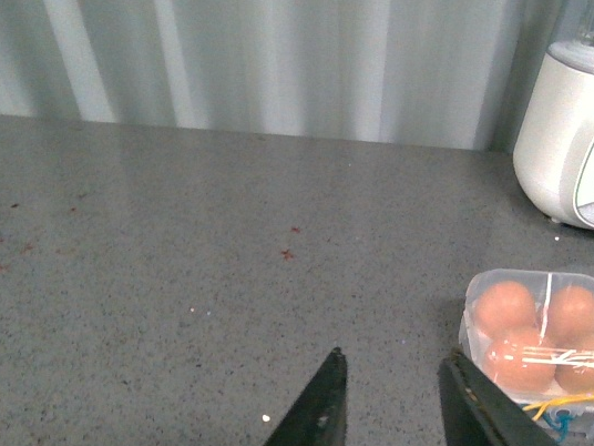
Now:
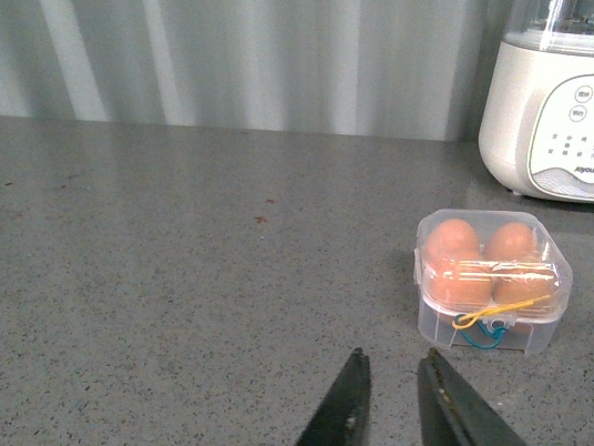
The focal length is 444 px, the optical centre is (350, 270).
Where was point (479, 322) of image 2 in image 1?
[543, 411]
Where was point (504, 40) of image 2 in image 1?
[550, 53]
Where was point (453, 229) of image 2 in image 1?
[508, 293]
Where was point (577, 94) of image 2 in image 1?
out of view
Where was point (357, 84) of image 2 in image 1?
[382, 89]
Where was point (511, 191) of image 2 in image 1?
[549, 218]
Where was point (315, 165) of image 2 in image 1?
[339, 181]
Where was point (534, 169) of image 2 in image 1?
[581, 201]
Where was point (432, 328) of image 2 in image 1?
hidden
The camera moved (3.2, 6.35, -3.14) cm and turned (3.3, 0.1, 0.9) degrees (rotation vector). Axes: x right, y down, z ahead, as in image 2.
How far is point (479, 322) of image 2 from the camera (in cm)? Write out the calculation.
Same point in image 1: (543, 411)
Lens distortion: small
Corrected for the turn = (543, 411) rotated by (-3.3, -0.1, -0.9) degrees = (548, 436)
Shift in y = 436 - 322 = 114 px
Pixels from centre = 436 - 270 = 166 px
Depth = (focal length * move down - pixels from centre * move ahead) / shift = (444 * 6.35 - 166 * (-3.14)) / 114 = (2819.4 - (-521.24)) / 114 = 3340.64 / 114 = 29.3 cm
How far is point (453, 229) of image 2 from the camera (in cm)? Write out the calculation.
Same point in image 1: (508, 293)
Lens distortion: small
Corrected for the turn = (508, 293) rotated by (-3.3, -0.1, -0.9) degrees = (508, 316)
Shift in y = 316 - 229 = 87 px
Pixels from centre = 316 - 270 = 46 px
Depth = (focal length * move down - pixels from centre * move ahead) / shift = (444 * 6.35 - 46 * (-3.14)) / 87 = (2819.4 - (-144.44)) / 87 = 2963.84 / 87 = 34.1 cm
